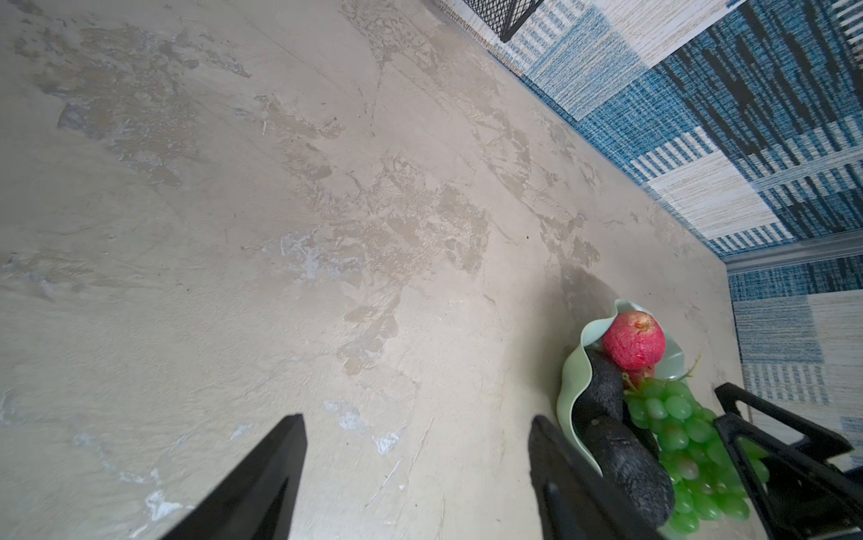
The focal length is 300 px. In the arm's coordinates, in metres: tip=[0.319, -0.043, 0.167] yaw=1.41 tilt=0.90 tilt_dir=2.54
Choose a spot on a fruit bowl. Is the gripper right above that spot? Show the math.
Fruit bowl: at (576, 375)
Spot straight below the gripper: (311, 398)
Offset right in the image ≈ 0.243 m
Offset up in the image ≈ 0.012 m
Image right, in the arm's axes = (cos(yaw), sin(yaw)) = (cos(1.41), sin(1.41)) = (0.160, 0.987)
Image up, in the arm's axes = (-sin(yaw), cos(yaw)) = (-0.987, 0.160)
Move = offset right × image right + offset up × image up = 0.243 × (0.160, 0.987) + 0.012 × (-0.987, 0.160) = (0.027, 0.242) m
Target = tip + move = (0.319, -0.043) + (0.027, 0.242) = (0.346, 0.199) m
Distance to move = √(0.027² + 0.242²) = 0.244 m
Lined up (within 0.02 m)? 0.244 ≥ 0.02, so no
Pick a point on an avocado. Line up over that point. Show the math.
Avocado: at (630, 467)
Spot straight below the gripper: (311, 398)
Offset right in the image ≈ 0.258 m
Offset up in the image ≈ -0.058 m
Image right, in the arm's axes = (cos(yaw), sin(yaw)) = (cos(1.41), sin(1.41)) = (0.160, 0.987)
Image up, in the arm's axes = (-sin(yaw), cos(yaw)) = (-0.987, 0.160)
Move = offset right × image right + offset up × image up = 0.258 × (0.160, 0.987) + (-0.058) × (-0.987, 0.160) = (0.099, 0.245) m
Target = tip + move = (0.319, -0.043) + (0.099, 0.245) = (0.418, 0.202) m
Distance to move = √(0.099² + 0.245²) = 0.264 m
Lined up before the move (within 0.02 m)? 0.264 ≥ 0.02, so no
